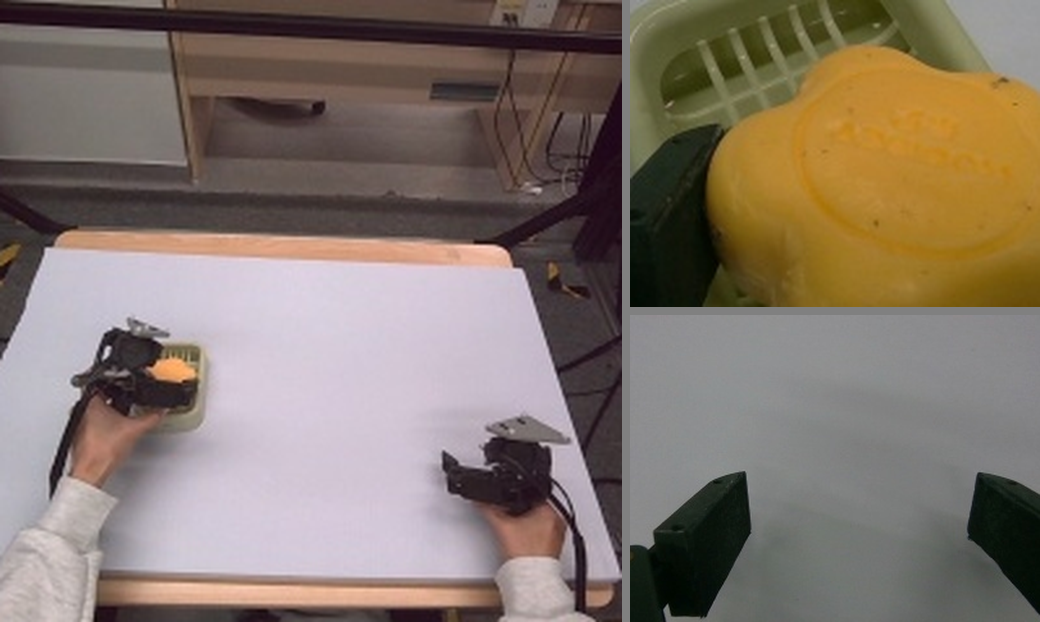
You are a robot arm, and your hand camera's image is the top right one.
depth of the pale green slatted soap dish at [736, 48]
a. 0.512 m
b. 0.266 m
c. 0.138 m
c.
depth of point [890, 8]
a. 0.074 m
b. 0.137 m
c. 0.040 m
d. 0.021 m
b.
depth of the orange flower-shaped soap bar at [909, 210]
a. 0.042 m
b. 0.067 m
b.
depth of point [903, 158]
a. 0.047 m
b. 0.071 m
b.
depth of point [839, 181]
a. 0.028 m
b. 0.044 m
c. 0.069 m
c.
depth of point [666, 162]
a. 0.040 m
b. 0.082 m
b.
